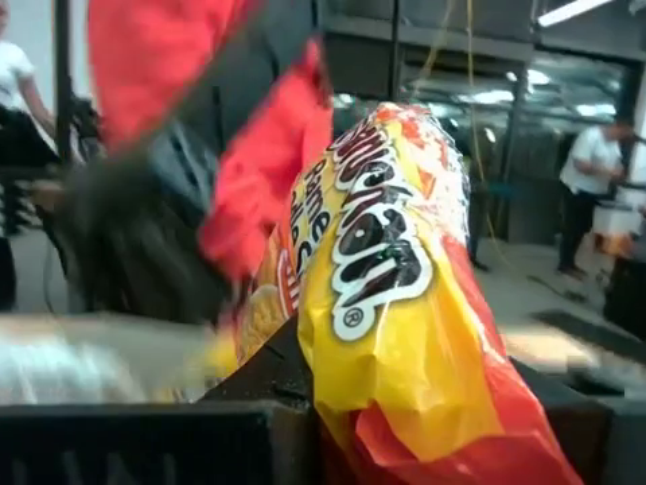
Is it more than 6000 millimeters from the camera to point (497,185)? No.
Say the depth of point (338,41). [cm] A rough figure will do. About 406 centimeters.
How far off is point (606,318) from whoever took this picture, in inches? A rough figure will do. About 116 inches.
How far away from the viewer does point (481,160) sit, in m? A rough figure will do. About 4.39 meters.
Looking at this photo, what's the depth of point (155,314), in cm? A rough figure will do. About 23 centimeters.
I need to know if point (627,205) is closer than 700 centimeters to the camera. Yes.
